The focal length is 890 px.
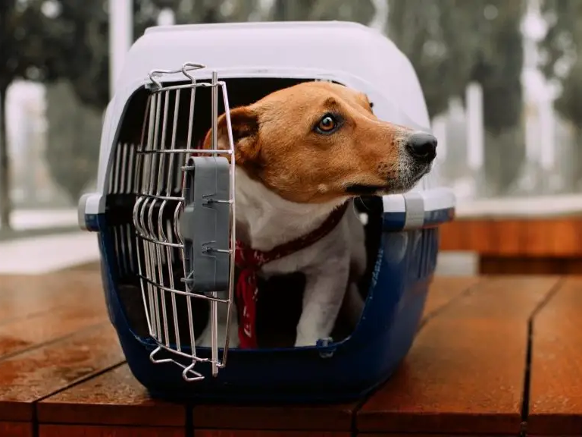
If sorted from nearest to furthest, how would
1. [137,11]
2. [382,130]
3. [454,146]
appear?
[382,130] → [137,11] → [454,146]

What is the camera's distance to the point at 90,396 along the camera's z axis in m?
1.21

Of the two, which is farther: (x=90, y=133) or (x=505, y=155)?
(x=505, y=155)

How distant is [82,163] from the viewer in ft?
12.2

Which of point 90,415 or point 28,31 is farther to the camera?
point 28,31

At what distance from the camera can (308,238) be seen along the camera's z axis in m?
1.22

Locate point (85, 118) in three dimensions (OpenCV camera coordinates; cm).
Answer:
(-92, -44, 395)

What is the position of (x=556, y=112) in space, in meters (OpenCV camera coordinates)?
(1.74, -0.69, 5.82)

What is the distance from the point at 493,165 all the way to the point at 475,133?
0.23m

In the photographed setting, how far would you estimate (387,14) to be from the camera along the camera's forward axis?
200 inches

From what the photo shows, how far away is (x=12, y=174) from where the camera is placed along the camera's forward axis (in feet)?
12.5

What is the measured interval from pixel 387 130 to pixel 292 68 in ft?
0.54

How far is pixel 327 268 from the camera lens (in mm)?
1251

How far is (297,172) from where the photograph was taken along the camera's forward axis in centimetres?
110

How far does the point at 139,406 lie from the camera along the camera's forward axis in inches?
45.7

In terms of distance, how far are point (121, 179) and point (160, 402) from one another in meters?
0.36

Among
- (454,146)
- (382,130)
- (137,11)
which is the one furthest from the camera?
(454,146)

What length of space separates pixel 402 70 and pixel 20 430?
74cm

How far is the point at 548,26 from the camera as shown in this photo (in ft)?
18.8

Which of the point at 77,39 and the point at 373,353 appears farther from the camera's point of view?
the point at 77,39

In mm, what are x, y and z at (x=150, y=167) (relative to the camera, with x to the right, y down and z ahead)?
(-184, -67, 1161)

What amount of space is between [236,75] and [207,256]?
0.93 ft

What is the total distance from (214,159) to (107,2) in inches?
119
